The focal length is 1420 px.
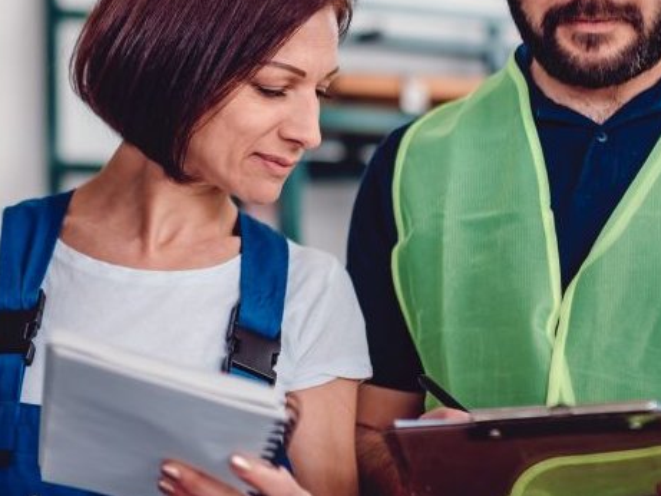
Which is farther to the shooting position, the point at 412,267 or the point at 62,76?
the point at 62,76

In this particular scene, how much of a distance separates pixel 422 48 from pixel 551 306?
3.95 m

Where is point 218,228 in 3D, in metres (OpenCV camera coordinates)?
(-0.11, -0.02, 1.42)

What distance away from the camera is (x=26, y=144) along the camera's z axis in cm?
465

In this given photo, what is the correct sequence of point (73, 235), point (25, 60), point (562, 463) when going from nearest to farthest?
point (562, 463) < point (73, 235) < point (25, 60)

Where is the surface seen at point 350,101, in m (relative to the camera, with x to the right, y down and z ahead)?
(0.06, -0.45, 4.36)

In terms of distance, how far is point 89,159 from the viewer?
15.2ft

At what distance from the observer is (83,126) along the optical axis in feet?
15.7

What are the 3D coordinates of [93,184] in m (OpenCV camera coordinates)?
(-0.25, -0.07, 1.46)

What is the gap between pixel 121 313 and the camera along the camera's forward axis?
4.37 ft

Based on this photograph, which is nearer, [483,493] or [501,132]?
[483,493]

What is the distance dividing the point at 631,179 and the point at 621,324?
0.49 ft

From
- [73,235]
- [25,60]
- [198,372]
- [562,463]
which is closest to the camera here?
[198,372]

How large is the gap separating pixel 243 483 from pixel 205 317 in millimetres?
271

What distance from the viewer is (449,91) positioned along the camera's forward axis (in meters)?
4.47

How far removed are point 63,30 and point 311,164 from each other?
97cm

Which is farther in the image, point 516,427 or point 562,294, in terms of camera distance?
point 562,294

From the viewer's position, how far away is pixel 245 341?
1294 millimetres

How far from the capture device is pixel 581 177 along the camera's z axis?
145cm

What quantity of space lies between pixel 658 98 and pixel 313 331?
42 cm

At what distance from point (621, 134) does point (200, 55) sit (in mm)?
438

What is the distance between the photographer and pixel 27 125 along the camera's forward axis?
465 cm

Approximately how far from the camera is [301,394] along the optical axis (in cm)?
132
